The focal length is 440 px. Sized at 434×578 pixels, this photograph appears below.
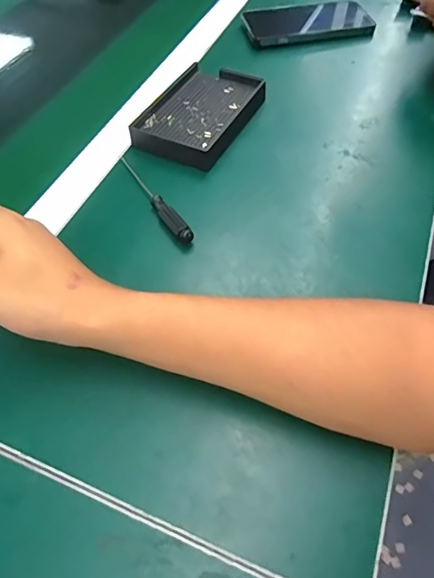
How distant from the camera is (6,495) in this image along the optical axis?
270mm

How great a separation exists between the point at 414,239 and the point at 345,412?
0.605 ft

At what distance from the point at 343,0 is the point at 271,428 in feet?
1.94

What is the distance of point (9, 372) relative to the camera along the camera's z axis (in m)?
0.32

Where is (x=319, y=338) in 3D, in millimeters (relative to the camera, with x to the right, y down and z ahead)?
(57, 27, 248)

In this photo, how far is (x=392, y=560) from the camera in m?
0.85

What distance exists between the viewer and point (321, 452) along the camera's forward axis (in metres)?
0.27

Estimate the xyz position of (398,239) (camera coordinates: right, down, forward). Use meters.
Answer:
(0.150, -0.041, 0.367)

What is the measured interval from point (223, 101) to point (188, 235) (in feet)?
0.60

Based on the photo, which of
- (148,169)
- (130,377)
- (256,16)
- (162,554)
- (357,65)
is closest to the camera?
(162,554)

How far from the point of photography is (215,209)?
0.40m

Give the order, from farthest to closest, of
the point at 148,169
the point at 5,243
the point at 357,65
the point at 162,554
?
the point at 357,65 > the point at 148,169 > the point at 5,243 > the point at 162,554

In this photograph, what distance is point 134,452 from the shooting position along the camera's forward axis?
28.4 cm

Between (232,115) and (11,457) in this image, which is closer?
(11,457)

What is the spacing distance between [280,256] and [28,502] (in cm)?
24.3

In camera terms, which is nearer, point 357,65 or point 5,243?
point 5,243

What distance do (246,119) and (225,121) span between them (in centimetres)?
2.7

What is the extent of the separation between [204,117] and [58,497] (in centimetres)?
35.7

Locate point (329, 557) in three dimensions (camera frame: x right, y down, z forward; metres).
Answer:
(0.060, 0.145, 0.244)

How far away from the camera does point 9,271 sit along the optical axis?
27.1 centimetres

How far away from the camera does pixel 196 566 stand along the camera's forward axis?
243 millimetres

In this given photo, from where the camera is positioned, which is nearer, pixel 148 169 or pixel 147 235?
pixel 147 235

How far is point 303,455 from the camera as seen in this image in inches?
10.72
